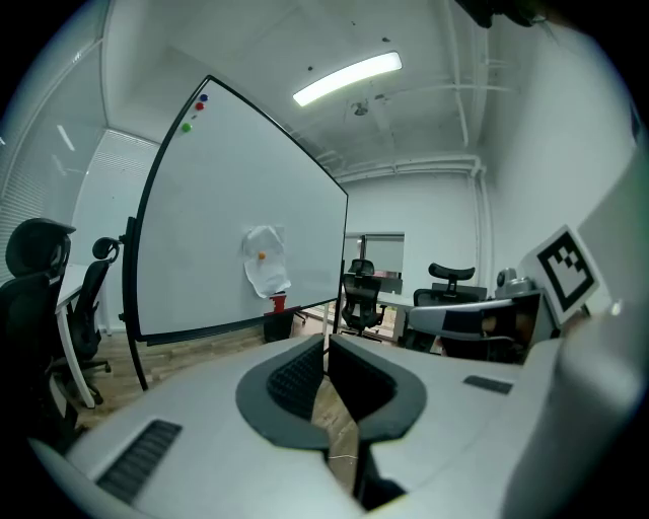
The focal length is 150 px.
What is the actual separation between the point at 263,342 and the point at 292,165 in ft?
6.687

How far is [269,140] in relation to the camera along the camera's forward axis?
0.554m

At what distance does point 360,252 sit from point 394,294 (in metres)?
1.016

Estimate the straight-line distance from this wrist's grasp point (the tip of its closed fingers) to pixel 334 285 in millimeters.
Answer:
1047

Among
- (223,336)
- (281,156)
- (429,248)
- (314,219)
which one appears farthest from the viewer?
(429,248)

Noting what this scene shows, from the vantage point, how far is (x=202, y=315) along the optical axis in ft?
1.310

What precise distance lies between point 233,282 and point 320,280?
57.7 centimetres

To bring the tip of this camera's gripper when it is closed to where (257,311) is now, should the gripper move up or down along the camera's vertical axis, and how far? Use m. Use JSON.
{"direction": "down", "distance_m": 0.163}

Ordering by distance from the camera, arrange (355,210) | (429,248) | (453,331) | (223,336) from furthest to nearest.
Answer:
(355,210)
(429,248)
(223,336)
(453,331)

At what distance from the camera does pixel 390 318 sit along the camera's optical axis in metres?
2.630

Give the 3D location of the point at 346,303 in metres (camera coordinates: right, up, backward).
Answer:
(0.293, -0.600, -2.010)

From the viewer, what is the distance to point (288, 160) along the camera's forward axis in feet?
2.187

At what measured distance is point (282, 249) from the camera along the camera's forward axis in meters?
0.686

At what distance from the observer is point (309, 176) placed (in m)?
0.816

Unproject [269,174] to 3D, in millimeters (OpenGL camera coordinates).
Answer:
(-237, 363, -587)

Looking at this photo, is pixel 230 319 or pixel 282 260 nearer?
pixel 230 319

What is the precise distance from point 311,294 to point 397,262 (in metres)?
2.089

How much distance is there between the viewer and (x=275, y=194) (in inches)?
24.65

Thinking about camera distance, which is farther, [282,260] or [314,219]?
[314,219]

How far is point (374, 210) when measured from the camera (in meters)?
2.745

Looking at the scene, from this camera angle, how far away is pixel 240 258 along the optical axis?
1.697 ft

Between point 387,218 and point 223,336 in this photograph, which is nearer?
point 223,336

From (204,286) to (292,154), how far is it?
71.2 cm

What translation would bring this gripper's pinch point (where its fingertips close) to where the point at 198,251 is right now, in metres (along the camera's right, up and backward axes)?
(-0.392, 0.076, -0.278)

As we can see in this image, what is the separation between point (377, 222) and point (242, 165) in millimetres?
2585

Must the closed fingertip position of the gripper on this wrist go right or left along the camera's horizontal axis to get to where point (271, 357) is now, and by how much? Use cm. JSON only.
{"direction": "left", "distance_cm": 3.6}

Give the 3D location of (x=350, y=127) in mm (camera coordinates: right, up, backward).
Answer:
(445, 2292, -2144)
